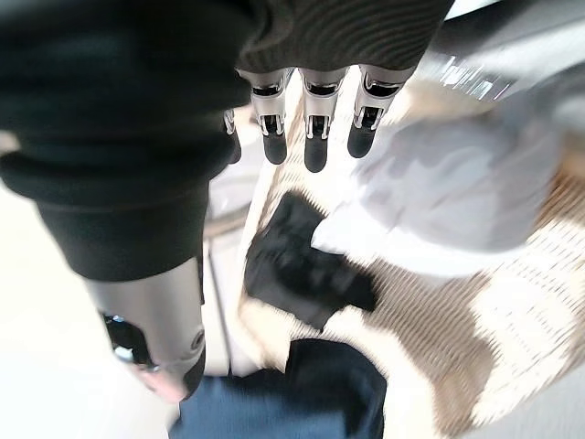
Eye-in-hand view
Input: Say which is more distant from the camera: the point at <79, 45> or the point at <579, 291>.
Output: the point at <579, 291>
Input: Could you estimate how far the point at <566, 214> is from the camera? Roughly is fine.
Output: ~23 cm
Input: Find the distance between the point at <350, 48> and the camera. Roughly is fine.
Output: ~8 cm
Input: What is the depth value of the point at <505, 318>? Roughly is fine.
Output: ~27 cm
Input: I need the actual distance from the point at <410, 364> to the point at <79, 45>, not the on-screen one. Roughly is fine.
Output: ~40 cm
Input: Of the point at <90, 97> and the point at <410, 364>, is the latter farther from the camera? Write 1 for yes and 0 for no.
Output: 1
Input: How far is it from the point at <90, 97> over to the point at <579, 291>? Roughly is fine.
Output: ~34 cm
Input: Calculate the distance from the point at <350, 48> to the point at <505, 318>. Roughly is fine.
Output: ~31 cm
